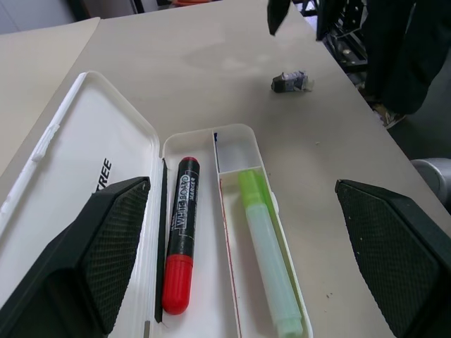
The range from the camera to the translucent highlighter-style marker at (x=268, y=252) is 16.8 cm.
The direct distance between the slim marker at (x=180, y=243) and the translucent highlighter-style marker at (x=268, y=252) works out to 5.9 cm.
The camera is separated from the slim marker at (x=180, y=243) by 18.6 cm.
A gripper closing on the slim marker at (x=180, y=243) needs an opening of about 1.6 cm.
